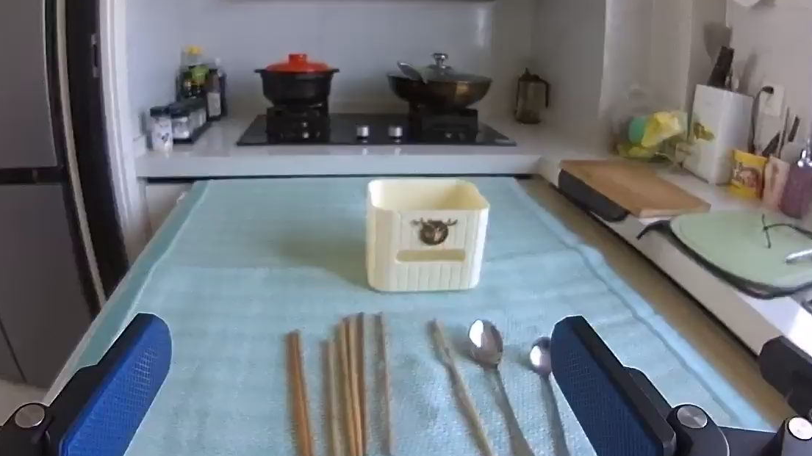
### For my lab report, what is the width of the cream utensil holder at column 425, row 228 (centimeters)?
16.2 centimeters

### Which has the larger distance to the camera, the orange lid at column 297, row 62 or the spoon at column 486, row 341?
The orange lid

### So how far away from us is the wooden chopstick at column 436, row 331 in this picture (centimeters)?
53.9 centimeters

